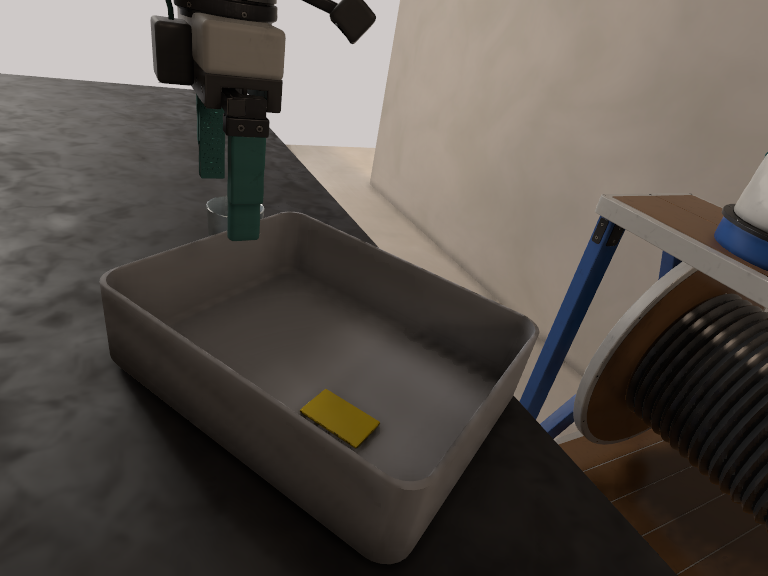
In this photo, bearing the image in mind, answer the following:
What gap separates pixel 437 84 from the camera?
2357mm

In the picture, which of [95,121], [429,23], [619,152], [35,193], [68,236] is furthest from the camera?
[429,23]

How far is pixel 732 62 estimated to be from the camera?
4.070 feet

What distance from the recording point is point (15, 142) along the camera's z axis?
67.6cm

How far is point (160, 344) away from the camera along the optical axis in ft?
1.000

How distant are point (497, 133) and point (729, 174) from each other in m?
0.931

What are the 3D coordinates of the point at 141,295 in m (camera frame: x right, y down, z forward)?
(-0.181, 0.006, 0.365)

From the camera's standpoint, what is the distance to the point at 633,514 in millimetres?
1099

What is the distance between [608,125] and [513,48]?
56.8 centimetres

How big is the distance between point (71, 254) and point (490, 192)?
1.833 m

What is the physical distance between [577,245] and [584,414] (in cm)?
83.1

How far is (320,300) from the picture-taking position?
0.467m

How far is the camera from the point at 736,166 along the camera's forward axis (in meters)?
1.255

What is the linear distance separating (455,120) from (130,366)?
215.2 centimetres

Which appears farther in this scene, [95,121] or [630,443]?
[630,443]

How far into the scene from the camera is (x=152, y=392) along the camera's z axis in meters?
0.339

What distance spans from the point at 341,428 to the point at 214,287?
180 millimetres

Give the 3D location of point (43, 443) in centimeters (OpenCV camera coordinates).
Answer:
(-20.4, 9.3, 29.4)

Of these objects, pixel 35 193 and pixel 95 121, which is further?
pixel 95 121

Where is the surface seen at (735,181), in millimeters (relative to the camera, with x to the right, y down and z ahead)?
(905, -274, 1261)

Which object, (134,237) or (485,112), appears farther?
(485,112)

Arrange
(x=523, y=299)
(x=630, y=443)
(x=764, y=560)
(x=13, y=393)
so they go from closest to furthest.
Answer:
1. (x=13, y=393)
2. (x=764, y=560)
3. (x=630, y=443)
4. (x=523, y=299)

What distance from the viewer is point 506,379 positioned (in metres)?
0.312
